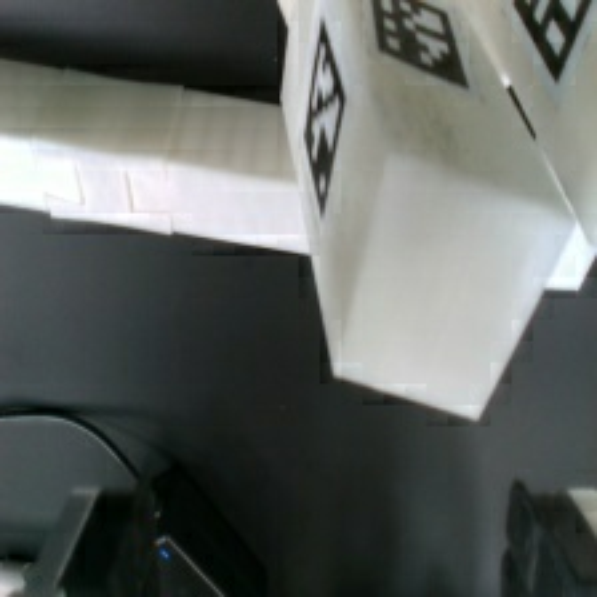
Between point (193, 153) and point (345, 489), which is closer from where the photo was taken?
point (193, 153)

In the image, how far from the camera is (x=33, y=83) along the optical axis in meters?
0.172

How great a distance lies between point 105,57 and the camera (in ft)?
0.581

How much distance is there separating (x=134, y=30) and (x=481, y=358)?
150 millimetres

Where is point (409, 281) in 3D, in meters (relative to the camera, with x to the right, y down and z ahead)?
(0.021, -0.001, 0.082)

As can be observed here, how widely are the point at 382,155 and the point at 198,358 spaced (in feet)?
0.665

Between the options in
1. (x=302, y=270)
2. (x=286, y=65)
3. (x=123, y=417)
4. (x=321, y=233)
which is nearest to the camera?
(x=321, y=233)

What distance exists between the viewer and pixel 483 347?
0.089 meters

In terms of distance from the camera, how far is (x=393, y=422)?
0.274 metres

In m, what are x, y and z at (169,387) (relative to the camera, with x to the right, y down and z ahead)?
(-0.086, 0.034, 0.271)

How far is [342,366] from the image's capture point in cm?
9.3

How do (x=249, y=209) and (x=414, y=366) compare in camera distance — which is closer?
(x=414, y=366)

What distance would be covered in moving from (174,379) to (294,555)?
151mm

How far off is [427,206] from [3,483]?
1.243 ft

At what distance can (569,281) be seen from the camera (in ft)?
0.576

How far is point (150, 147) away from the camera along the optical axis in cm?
16.1

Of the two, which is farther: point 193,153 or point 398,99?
point 193,153

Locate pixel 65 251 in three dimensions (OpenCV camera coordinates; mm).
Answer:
(-127, -13, 227)

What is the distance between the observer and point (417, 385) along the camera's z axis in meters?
0.094

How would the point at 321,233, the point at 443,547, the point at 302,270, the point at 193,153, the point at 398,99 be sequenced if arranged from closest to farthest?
the point at 398,99 → the point at 321,233 → the point at 193,153 → the point at 302,270 → the point at 443,547

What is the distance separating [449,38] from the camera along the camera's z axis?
96 millimetres

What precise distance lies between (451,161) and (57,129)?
0.490ft

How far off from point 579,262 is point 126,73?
0.193 metres
